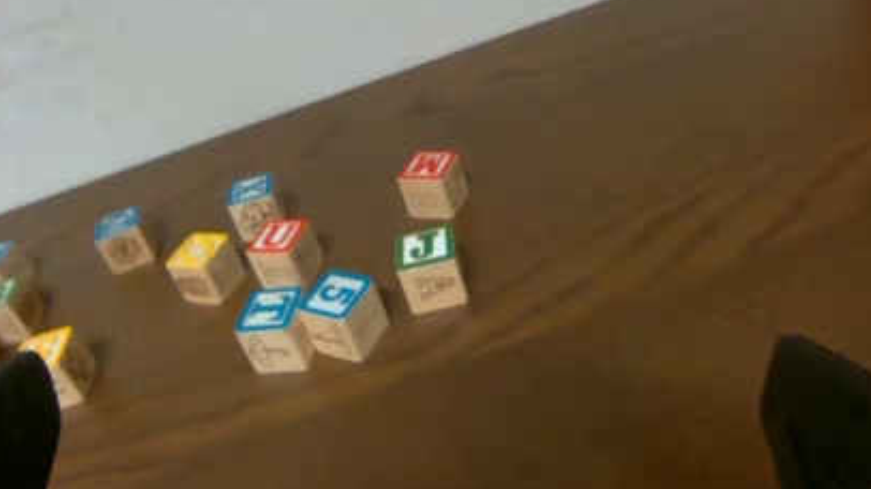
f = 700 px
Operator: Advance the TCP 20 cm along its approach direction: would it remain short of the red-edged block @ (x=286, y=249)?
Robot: yes
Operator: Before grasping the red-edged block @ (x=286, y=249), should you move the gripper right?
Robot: no
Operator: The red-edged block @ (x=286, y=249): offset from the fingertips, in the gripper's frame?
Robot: left: 6.3 cm; down: 13.6 cm; forward: 26.2 cm
